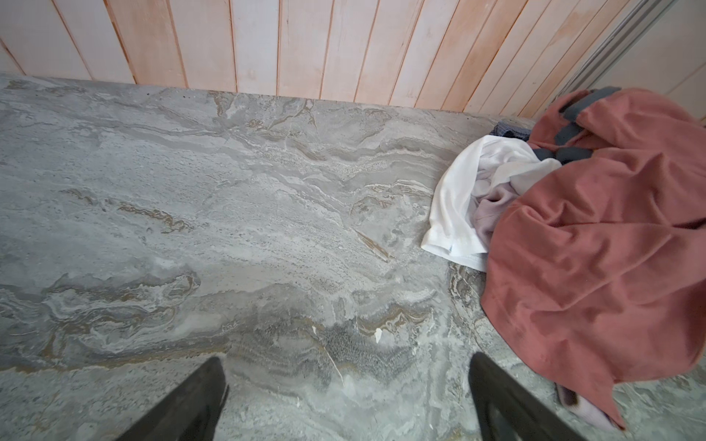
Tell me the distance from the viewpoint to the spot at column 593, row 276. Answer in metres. 0.230 metres
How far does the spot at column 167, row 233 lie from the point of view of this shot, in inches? 9.4 inches
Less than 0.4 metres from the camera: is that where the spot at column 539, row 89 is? no
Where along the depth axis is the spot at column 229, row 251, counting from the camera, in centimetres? 24.4 centimetres
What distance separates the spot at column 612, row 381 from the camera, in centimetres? 23.7 centimetres
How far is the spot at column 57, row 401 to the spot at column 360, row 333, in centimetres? 21.6 centimetres
